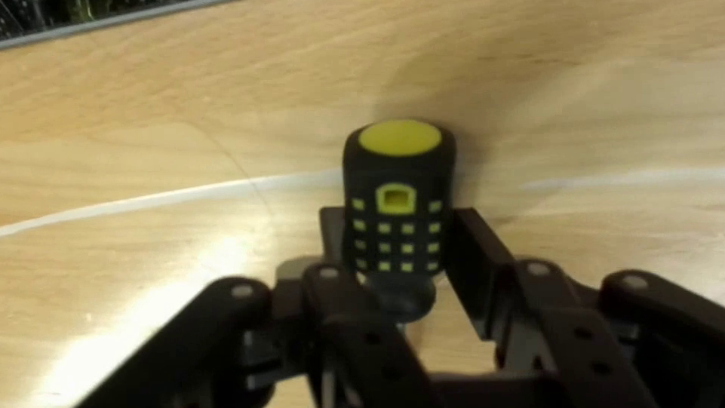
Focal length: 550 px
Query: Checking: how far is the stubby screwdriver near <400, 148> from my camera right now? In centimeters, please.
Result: 15.8 centimeters
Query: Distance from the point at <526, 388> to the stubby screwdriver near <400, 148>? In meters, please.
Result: 0.081 meters
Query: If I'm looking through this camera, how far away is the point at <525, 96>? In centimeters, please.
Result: 16.8 centimeters
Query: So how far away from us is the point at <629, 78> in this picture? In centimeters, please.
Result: 16.2 centimeters
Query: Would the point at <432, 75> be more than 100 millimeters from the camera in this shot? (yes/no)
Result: yes
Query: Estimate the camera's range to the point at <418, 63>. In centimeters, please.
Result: 16.6 centimeters
